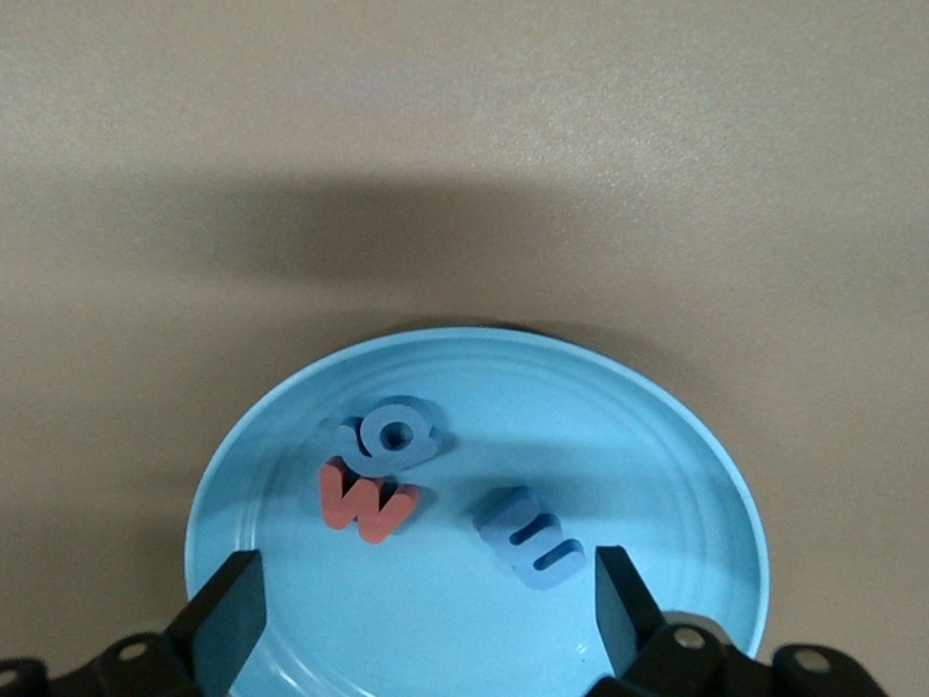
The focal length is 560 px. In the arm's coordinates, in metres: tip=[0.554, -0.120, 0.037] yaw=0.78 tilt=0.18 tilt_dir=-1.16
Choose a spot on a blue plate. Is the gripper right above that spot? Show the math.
Blue plate: at (414, 616)
Where the gripper would land: (442, 490)
Gap right in the image ≈ -0.012 m
Gap up in the image ≈ -0.054 m
Image right, in the arm's axes = (cos(yaw), sin(yaw)) = (cos(0.78), sin(0.78)) = (0.711, 0.703)
Image up, in the arm's axes = (-sin(yaw), cos(yaw)) = (-0.703, 0.711)
Move = gap right × image right + gap up × image up = -0.012 × (0.711, 0.703) + (-0.054) × (-0.703, 0.711) = (0.029, -0.047) m
Goal = tip + move = (0.554, -0.120) + (0.029, -0.047) = (0.583, -0.167) m
Distance to move = √(0.029² + (-0.047)²) = 0.055 m
Lined up (within 0.02 m)? 0.055 ≥ 0.02, so no
